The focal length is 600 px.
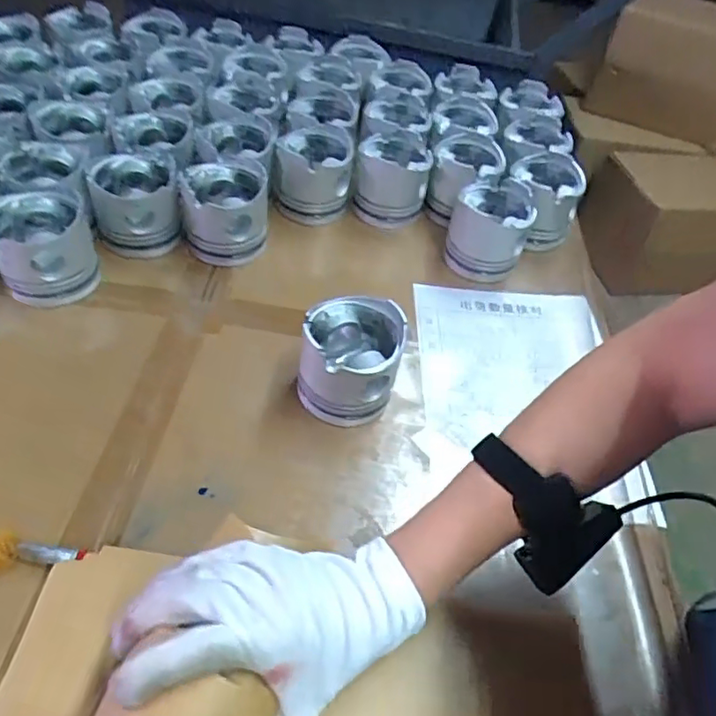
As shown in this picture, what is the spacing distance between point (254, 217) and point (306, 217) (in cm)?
11.7

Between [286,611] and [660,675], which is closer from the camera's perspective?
[286,611]

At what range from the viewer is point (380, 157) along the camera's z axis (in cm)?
77.6

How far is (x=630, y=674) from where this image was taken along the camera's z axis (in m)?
0.455

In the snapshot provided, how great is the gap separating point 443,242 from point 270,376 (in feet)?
1.129

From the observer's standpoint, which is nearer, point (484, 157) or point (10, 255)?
point (10, 255)

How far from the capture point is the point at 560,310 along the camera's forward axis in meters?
0.722

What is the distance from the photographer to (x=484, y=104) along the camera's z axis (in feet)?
3.123

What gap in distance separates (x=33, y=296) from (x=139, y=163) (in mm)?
201

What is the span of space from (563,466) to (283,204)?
0.542 m

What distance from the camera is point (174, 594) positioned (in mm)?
337

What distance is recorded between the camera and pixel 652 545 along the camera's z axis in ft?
1.678

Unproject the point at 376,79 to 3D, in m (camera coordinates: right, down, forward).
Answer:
(0.031, -0.452, 0.972)

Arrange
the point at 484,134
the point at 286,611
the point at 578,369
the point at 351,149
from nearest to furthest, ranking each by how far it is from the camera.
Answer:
the point at 286,611, the point at 578,369, the point at 351,149, the point at 484,134

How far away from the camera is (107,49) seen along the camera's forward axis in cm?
92.0

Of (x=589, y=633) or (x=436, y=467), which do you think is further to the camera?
(x=436, y=467)

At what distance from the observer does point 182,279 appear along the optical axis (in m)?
0.712

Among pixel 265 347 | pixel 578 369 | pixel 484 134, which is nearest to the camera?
pixel 578 369

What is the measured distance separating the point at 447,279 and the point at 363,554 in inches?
19.12

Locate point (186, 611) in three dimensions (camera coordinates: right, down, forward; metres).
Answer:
(-0.094, 0.139, 0.328)

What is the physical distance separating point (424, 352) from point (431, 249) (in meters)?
0.214

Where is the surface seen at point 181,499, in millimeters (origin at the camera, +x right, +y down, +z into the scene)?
(-147, 118, 497)

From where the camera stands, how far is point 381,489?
0.529 m
